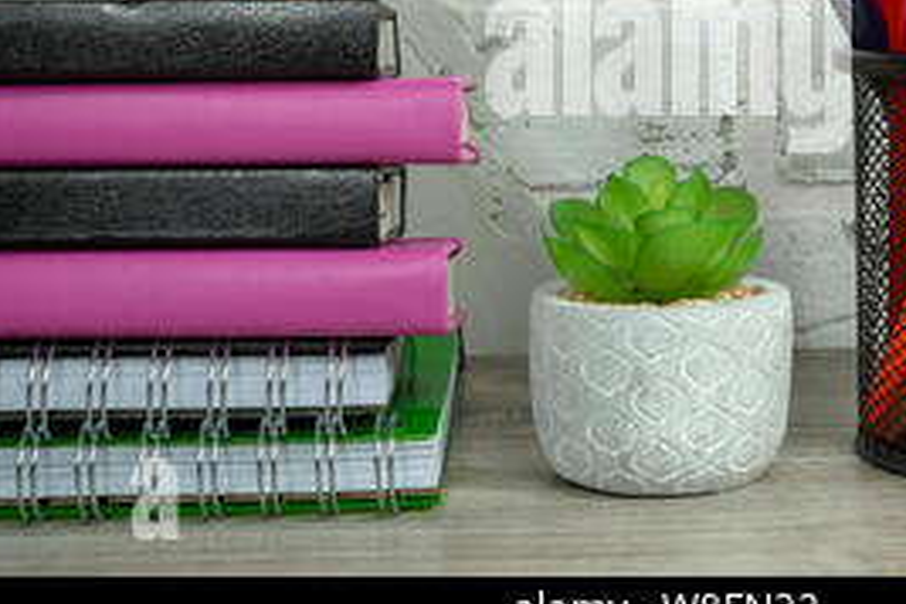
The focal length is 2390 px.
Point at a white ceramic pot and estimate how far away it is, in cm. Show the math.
Location: (659, 388)
Opposite edges: (531, 395), (788, 385)
Span in pixels = √((788 − 531)² + (395 − 385)²) = 257 px
Actual span ≈ 5.9 cm
Distance = focal length × actual span / span in pixels = 2390 × 5.9 / 257 = 54.9 cm
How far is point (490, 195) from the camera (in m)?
0.704
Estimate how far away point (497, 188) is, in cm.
70.4
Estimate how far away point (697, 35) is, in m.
0.704
